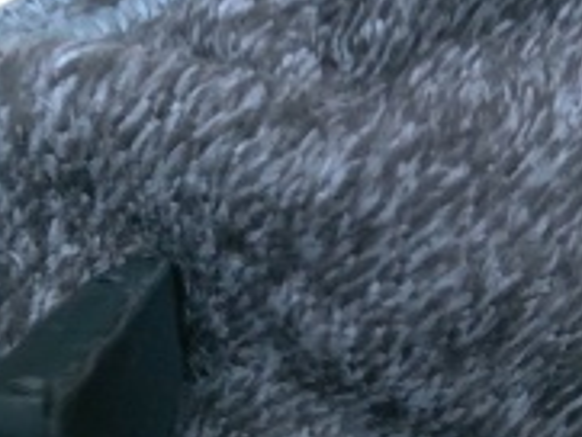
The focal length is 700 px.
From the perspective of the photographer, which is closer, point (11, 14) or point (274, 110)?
point (274, 110)

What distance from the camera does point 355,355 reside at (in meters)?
0.09

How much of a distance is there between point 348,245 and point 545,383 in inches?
1.19

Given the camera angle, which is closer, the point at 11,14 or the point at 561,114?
the point at 561,114

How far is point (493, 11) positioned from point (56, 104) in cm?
6.1

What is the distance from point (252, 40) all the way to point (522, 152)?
4.0cm

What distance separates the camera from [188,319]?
0.311 ft

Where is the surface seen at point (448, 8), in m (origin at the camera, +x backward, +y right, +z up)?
(-0.098, 0.022, 0.030)

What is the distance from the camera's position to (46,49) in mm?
97

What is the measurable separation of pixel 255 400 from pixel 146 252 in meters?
0.02

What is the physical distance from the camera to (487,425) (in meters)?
0.08

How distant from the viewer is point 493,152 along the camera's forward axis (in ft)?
0.30

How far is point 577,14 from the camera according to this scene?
3.82 inches

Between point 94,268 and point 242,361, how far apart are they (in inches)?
0.91

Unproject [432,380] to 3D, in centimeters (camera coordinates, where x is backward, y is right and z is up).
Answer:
(-8.6, 1.8, -2.0)

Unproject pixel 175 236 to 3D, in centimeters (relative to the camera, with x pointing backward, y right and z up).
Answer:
(-9.4, -1.5, -0.2)

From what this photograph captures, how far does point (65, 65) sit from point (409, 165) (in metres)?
0.05

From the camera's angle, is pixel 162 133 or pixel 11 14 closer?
pixel 162 133

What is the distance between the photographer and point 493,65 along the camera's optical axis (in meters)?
0.10

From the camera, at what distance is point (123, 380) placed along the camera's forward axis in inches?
3.04

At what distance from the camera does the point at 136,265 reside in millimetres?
92
